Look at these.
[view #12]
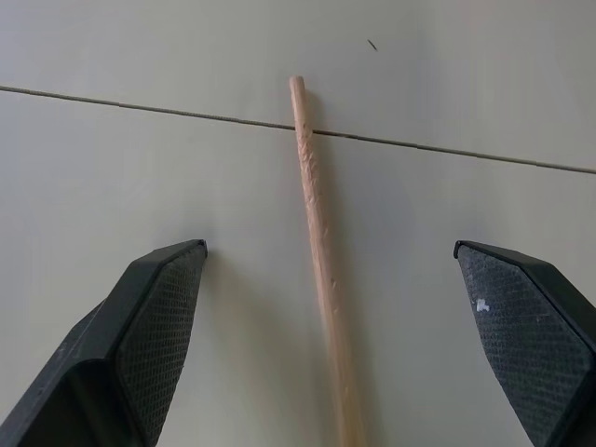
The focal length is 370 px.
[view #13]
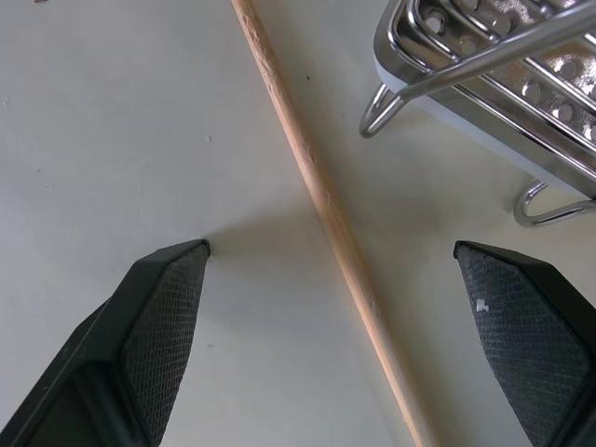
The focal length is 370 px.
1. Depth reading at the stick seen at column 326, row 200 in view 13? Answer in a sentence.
The z-distance from the camera to the stick seen at column 326, row 200 in view 13 is 10.0 centimeters.
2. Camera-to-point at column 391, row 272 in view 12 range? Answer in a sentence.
The camera sees the point at column 391, row 272 in view 12 at a depth of 10.8 centimeters.
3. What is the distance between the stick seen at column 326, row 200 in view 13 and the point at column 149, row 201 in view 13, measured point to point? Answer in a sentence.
distance from the stick seen at column 326, row 200 in view 13 to the point at column 149, row 201 in view 13 is roughly 4.6 centimeters
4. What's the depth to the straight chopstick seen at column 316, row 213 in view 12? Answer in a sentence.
The camera sees the straight chopstick seen at column 316, row 213 in view 12 at a depth of 10.8 centimeters.
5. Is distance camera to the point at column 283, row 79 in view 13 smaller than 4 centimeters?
no
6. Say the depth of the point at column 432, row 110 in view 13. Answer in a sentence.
The point at column 432, row 110 in view 13 is at a depth of 8.9 centimeters.
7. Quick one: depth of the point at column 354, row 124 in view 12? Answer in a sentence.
Along the camera's viewing axis, the point at column 354, row 124 in view 12 is 12.2 centimeters out.
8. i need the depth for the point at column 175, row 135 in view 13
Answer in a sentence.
The estimated depth of the point at column 175, row 135 in view 13 from the camera is 9.4 centimeters.
